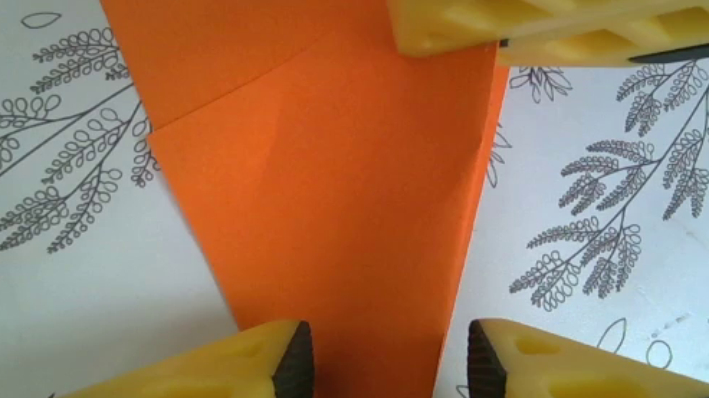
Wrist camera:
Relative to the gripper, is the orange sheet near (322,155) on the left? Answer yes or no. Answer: Yes
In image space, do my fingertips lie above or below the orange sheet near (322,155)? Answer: Below
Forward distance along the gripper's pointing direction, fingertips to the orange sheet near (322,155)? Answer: 2.8 centimeters
